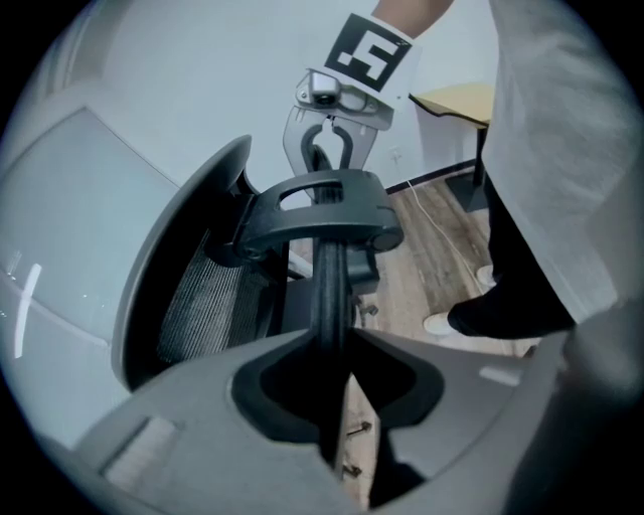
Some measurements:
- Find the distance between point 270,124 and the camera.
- 775 millimetres
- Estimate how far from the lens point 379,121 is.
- 124 millimetres
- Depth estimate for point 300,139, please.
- 143 millimetres
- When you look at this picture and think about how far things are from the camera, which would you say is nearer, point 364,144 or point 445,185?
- point 364,144
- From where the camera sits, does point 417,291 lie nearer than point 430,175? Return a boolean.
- true
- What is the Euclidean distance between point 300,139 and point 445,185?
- 1557 millimetres
